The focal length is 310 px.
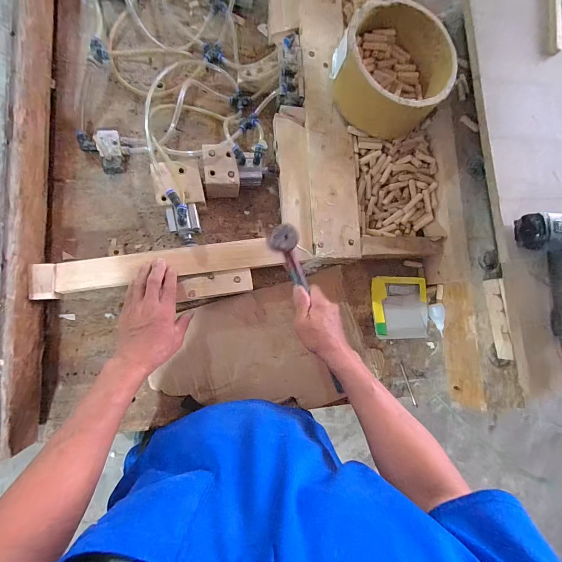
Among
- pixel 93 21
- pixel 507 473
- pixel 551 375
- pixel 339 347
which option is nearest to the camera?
pixel 339 347

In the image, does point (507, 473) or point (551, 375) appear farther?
point (507, 473)

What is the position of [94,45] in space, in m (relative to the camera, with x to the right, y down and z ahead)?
(-0.334, -0.423, 0.569)

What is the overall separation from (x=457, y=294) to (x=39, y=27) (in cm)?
94.3

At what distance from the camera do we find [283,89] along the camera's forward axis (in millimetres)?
621

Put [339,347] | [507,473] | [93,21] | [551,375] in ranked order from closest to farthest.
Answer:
[339,347] → [551,375] → [93,21] → [507,473]

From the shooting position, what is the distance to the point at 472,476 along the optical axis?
4.908 feet

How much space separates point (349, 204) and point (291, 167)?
14.0cm

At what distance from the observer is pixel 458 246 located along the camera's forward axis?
2.016ft

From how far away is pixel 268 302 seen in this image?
627 millimetres

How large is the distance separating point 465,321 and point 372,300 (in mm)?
193

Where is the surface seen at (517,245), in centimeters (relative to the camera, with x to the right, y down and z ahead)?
(42.6, -6.3, 53.8)

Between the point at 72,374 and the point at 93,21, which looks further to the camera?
the point at 93,21

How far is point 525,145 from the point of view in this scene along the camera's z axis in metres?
0.574

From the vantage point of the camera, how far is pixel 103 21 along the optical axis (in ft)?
2.027

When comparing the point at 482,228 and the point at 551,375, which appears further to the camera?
the point at 482,228

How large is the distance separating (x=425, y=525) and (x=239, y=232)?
53.2 centimetres

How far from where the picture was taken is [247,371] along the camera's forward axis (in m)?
0.599

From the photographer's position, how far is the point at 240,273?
57.7 centimetres

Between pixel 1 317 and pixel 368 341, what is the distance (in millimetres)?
634

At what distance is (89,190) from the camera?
1.936 ft

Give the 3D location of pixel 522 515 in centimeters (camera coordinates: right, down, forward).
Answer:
(22.2, 21.6, 27.1)

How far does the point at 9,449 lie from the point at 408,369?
714 mm
